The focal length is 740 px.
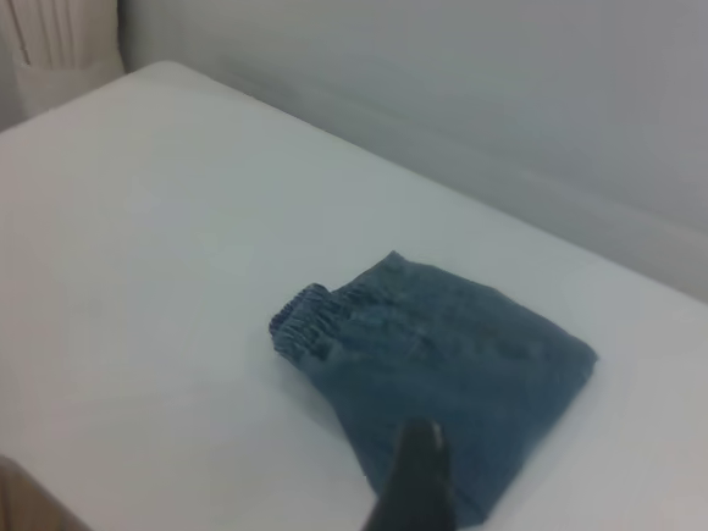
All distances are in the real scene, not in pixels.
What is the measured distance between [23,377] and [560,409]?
0.496m

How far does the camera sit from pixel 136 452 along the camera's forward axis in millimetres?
645

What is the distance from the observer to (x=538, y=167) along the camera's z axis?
3.106 ft

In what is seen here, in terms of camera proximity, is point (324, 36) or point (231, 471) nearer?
point (231, 471)

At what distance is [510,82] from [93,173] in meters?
0.524

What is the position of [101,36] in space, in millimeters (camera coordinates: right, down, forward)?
(-394, -360, 1176)

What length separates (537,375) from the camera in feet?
2.278

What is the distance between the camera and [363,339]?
2.303ft

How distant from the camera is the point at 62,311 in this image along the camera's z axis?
0.756m

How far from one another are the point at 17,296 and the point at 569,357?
557 millimetres

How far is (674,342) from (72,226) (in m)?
0.670

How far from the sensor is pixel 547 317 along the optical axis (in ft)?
2.618

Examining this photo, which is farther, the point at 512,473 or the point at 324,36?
the point at 324,36

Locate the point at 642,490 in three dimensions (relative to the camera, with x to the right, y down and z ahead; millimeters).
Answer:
(251, 195, 648)

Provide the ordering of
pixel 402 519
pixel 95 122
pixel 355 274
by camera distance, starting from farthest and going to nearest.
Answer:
pixel 95 122 → pixel 355 274 → pixel 402 519

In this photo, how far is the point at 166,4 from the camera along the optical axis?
1202mm

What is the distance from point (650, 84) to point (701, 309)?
9.85 inches

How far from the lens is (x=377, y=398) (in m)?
0.658

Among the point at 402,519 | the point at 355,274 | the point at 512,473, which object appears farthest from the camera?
the point at 355,274

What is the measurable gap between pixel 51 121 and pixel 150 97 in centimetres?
13.8

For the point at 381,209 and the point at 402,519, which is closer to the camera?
the point at 402,519

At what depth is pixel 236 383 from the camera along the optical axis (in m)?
0.704

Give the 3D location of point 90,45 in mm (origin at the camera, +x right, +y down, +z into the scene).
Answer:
(-409, -342, 1170)
